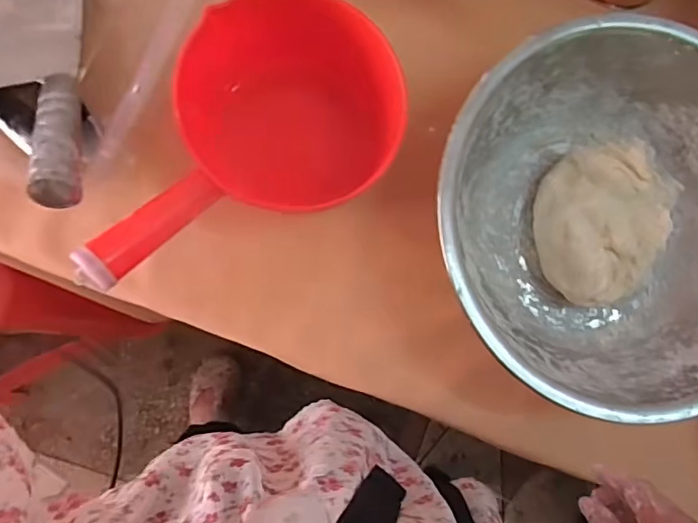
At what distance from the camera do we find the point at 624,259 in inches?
20.00

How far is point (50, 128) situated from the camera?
1.256 feet

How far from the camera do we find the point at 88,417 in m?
1.15

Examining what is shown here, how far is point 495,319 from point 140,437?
913 mm

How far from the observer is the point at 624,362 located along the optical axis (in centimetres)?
50.0

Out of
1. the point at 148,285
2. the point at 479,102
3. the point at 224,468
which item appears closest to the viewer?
the point at 224,468

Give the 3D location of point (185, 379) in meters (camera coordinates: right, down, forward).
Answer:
(-0.349, 0.256, 1.187)

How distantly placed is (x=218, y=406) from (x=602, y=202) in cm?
86.6

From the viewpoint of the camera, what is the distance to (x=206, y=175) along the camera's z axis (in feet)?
1.40

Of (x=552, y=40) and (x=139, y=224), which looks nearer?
(x=139, y=224)

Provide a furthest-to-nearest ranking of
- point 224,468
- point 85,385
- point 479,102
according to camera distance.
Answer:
1. point 85,385
2. point 479,102
3. point 224,468

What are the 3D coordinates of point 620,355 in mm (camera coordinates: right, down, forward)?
(269, 93, 509)

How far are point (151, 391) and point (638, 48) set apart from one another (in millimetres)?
1054

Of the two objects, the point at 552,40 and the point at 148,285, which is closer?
the point at 552,40

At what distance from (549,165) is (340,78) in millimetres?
228

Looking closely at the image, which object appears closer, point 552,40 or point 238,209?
point 552,40

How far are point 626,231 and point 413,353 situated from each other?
239 mm

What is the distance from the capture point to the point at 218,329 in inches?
19.80

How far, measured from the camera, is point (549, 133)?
543 millimetres

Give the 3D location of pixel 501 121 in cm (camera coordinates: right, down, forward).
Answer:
(14.8, -13.6, 51.7)

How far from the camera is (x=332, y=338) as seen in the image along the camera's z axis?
507mm

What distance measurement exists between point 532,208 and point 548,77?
0.404 feet

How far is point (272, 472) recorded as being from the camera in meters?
0.39
